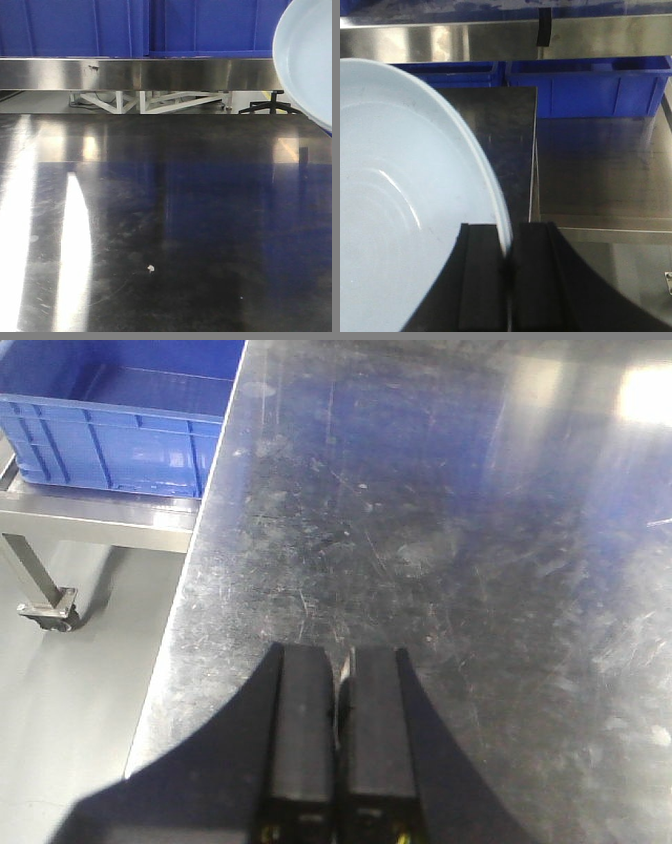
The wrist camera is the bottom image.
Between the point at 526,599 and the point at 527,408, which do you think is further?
the point at 527,408

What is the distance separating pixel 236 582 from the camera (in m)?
0.276

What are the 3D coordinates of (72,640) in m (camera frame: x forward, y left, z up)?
(1.144, 0.548, -0.158)

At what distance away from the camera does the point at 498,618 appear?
0.277m

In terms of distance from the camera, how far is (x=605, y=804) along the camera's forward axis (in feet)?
0.741

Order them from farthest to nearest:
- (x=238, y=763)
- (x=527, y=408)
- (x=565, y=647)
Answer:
(x=527, y=408) → (x=565, y=647) → (x=238, y=763)

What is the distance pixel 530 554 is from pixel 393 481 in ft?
0.307

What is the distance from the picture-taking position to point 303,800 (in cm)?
7.5

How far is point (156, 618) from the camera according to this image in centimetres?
119.2

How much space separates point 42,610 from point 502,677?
104.7cm

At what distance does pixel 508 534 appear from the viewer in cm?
31.3

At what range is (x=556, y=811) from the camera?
0.222 meters

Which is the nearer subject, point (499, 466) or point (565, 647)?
point (565, 647)

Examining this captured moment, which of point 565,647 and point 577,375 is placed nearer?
point 565,647

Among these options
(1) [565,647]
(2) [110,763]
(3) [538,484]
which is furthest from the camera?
(2) [110,763]

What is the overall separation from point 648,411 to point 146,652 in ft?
3.345

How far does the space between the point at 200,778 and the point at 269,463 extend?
0.278m

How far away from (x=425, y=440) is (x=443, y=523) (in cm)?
7.6

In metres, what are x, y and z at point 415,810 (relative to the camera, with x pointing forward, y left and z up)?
(0.072, -0.013, -0.033)

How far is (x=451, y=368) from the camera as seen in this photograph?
414 millimetres

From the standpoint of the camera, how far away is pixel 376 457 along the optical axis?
13.60 inches

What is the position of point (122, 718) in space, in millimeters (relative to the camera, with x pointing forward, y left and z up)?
(1048, 402, -303)

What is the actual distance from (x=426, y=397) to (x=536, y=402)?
3.30 inches
